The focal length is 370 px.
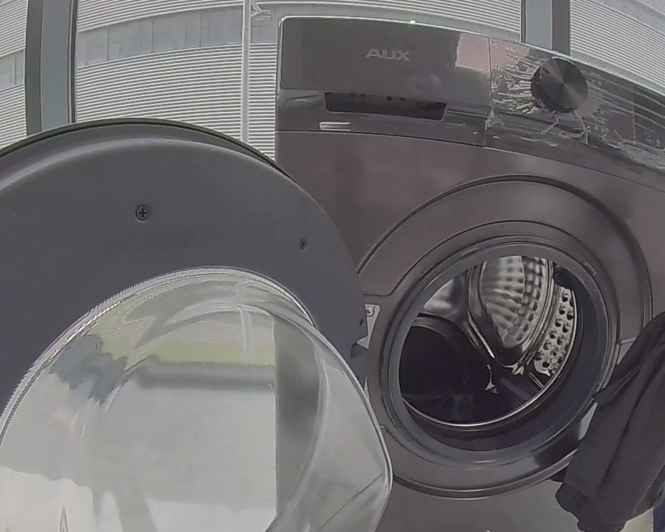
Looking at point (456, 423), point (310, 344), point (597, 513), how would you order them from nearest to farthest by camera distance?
point (310, 344)
point (597, 513)
point (456, 423)

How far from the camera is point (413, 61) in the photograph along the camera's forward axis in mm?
364

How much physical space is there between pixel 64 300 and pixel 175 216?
0.07 m

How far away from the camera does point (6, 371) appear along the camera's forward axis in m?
0.12

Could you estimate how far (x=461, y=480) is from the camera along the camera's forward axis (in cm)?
48.5

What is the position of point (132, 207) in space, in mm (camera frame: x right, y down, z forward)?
(-96, -32, 170)

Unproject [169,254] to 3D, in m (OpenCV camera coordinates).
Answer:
(-0.086, -0.008, 0.191)

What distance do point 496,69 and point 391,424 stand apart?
17.26 inches

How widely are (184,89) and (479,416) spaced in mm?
1180

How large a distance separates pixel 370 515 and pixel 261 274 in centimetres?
20.9

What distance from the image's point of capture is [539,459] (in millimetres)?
479

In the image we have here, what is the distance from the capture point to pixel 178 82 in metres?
1.08

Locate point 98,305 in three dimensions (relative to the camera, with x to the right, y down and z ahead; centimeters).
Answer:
(-11.4, 1.5, 16.1)

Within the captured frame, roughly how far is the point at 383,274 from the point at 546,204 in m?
0.20

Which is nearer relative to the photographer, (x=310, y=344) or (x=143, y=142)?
(x=143, y=142)

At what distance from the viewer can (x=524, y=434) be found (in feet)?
1.59

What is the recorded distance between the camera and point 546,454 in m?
0.48

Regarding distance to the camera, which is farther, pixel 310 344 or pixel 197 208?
pixel 310 344

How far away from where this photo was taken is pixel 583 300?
448 mm

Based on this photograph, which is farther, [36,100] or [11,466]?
[36,100]

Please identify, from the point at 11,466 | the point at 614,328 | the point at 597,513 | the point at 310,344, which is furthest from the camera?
the point at 614,328

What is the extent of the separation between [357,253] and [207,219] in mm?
228

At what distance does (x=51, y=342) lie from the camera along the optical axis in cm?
14.3
